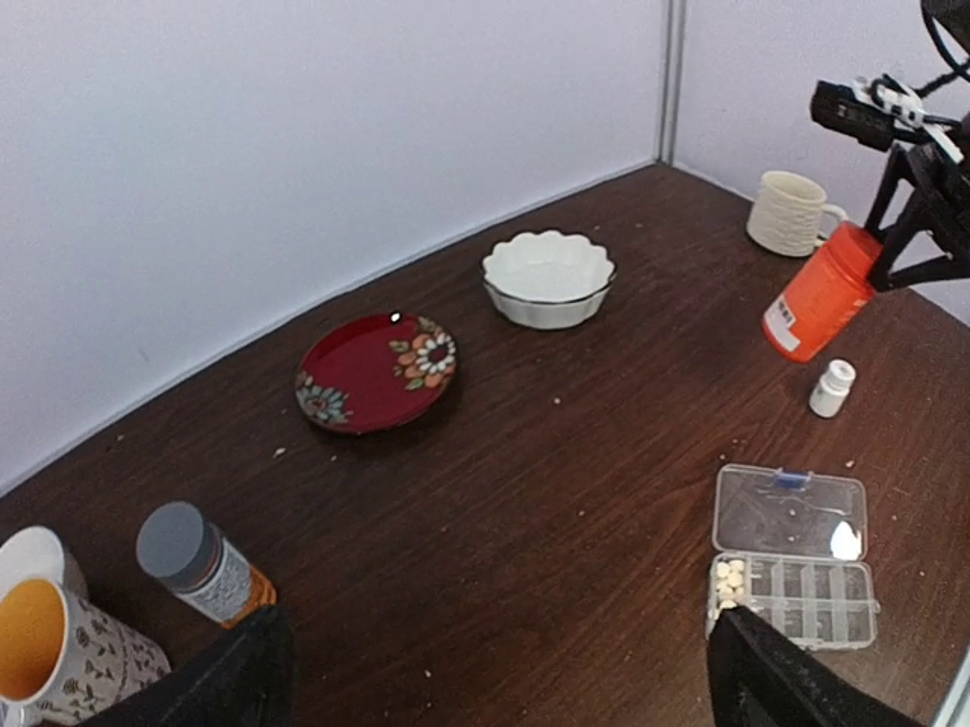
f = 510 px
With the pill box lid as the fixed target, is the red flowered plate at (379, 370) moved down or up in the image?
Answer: down
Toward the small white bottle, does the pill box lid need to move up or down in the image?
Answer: up
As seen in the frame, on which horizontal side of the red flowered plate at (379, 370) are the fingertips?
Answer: right
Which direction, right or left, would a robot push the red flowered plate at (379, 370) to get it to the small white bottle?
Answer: right
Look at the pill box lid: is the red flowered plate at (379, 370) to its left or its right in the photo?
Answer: left
